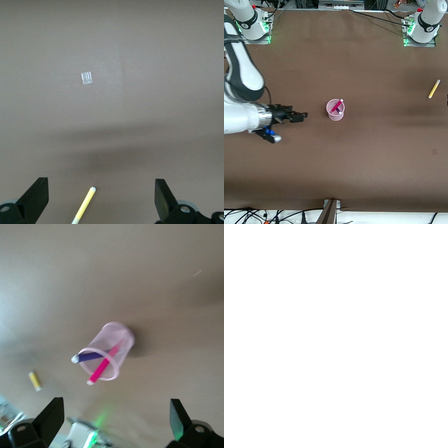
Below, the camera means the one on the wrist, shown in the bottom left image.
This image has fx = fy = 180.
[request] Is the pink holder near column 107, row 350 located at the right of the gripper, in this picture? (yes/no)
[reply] no
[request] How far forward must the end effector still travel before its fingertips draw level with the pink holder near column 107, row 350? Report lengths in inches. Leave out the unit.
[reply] 7.3
